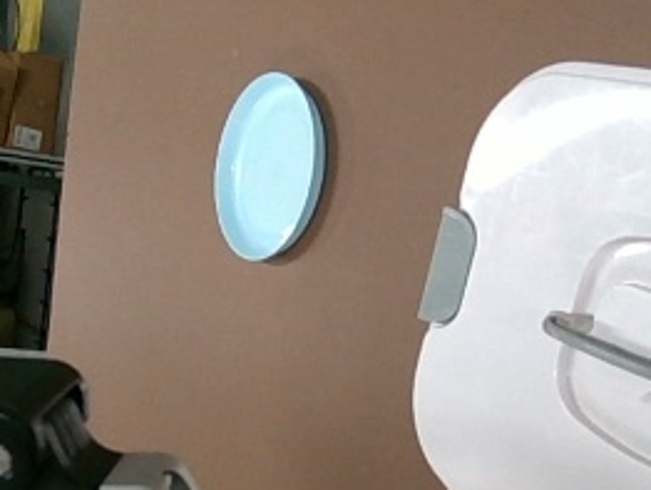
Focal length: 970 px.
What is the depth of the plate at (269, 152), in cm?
95.9
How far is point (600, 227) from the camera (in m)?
0.460
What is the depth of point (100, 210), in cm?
134.5
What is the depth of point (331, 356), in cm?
89.7
